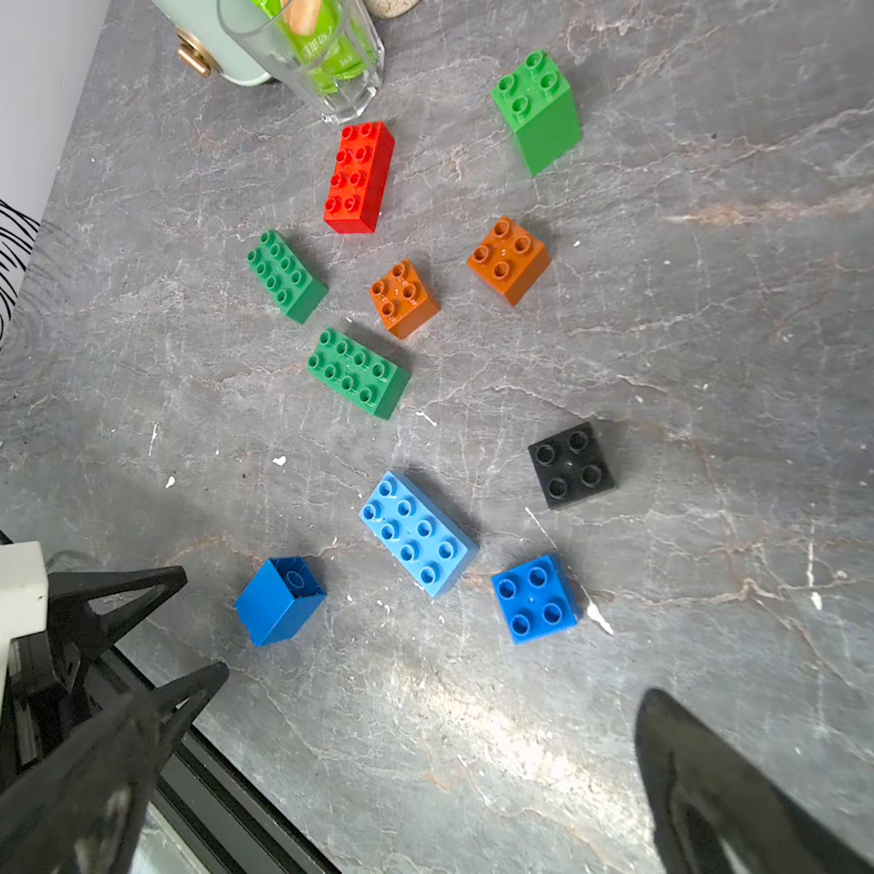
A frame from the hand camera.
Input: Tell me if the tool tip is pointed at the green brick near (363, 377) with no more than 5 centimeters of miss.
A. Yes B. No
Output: A
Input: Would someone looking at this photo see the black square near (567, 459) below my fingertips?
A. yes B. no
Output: B
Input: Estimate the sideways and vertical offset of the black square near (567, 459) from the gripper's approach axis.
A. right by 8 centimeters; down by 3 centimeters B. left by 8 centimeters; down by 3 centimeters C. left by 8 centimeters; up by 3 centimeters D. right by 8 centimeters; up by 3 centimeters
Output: A
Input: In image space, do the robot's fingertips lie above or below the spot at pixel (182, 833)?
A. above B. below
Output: A
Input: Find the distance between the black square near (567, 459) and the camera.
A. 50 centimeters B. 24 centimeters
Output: B
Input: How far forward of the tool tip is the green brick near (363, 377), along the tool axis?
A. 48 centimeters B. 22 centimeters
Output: B
